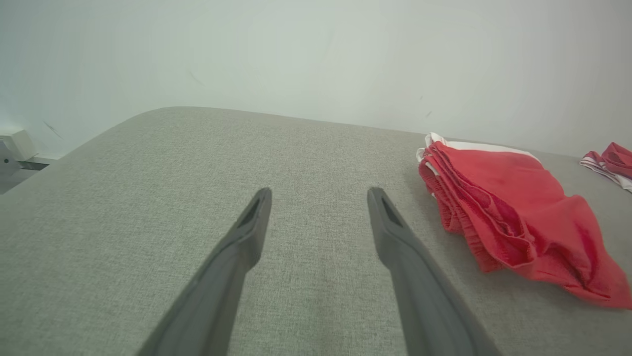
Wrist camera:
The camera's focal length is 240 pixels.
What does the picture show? A gripper's two dark fingers point over a plain grey surface with crumpled red and white fabric on the right and a pale wall behind.
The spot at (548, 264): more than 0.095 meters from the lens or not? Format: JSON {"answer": true}
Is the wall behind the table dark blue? No, it's a pale, whitish colour.
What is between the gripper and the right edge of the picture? It is a crumpled piece of red fabric with some white at the back.
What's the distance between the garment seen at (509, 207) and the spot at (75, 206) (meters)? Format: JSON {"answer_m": 0.383}
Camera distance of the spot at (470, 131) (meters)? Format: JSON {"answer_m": 0.626}
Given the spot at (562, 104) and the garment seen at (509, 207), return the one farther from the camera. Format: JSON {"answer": "spot at (562, 104)"}
